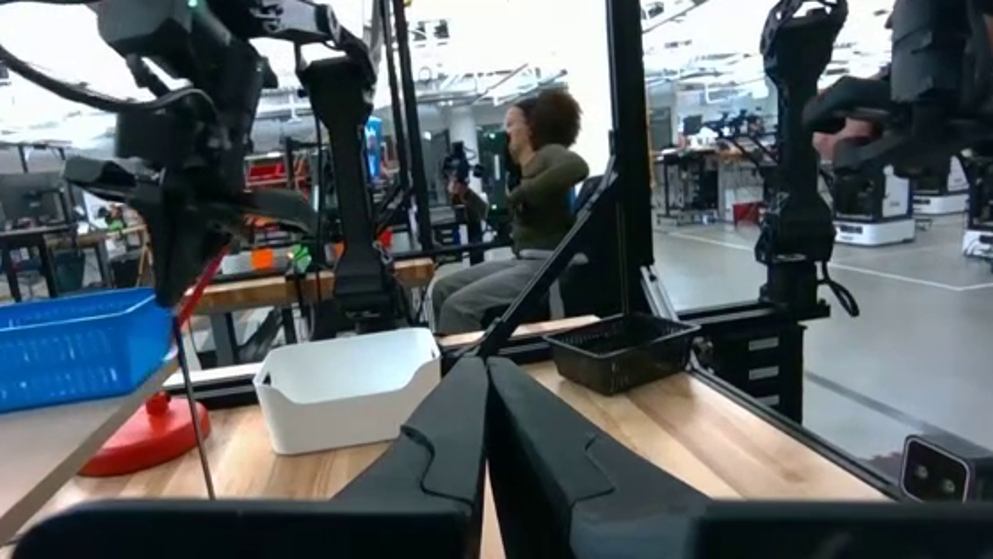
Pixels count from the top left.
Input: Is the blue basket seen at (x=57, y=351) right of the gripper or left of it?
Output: left
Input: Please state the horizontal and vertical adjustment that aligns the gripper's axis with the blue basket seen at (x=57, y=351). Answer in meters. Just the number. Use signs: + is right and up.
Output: [-0.267, -0.116]
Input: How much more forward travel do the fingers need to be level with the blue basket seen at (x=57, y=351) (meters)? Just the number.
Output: 0.248
